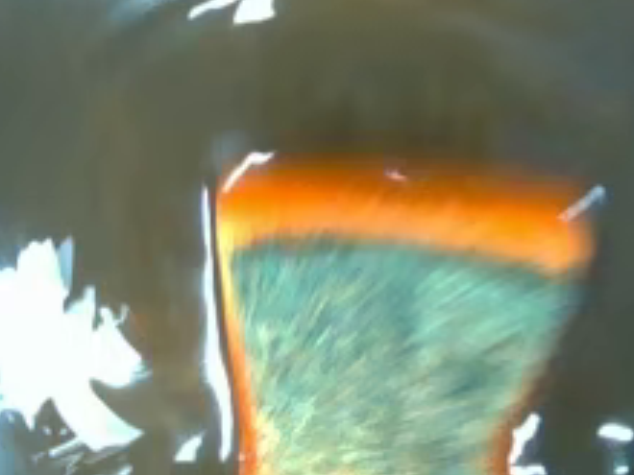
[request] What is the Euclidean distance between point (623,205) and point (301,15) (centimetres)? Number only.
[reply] 6.3
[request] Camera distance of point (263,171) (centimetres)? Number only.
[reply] 15.8
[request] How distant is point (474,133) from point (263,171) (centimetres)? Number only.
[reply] 3.5
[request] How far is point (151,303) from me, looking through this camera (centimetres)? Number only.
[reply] 16.8
